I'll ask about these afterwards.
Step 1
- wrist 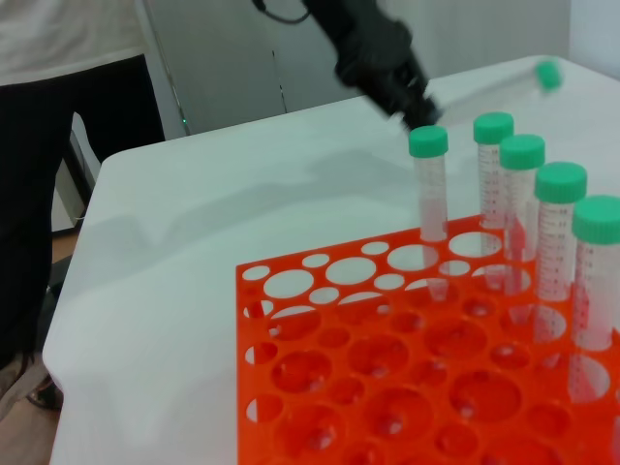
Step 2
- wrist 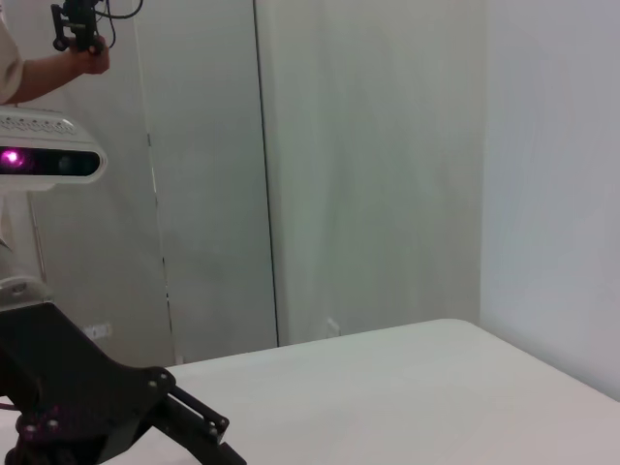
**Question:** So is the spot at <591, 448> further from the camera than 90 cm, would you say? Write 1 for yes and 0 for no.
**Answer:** 0

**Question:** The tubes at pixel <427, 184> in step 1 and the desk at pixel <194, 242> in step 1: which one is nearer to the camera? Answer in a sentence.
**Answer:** It looks like the tubes is nearer.

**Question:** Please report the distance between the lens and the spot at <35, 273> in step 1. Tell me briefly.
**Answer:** Close to 100.8 cm.

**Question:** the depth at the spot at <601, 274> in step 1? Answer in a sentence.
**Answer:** Its depth is about 24.3 cm.

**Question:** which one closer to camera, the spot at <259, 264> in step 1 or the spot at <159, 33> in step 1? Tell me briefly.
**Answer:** The spot at <259, 264> in step 1, it seems.

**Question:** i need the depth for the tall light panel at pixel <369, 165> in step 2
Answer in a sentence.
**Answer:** That's 129.3 cm.

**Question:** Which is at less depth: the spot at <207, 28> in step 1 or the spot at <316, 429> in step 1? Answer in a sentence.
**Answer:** The nearer one is the spot at <316, 429> in step 1.

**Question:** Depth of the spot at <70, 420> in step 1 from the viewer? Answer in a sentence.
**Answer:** It's about 36.5 cm away.

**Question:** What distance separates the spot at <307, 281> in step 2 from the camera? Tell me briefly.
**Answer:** Roughly 179.4 cm from the viewpoint.

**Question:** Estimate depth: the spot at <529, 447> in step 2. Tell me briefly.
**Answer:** Estimated at 47.9 cm.

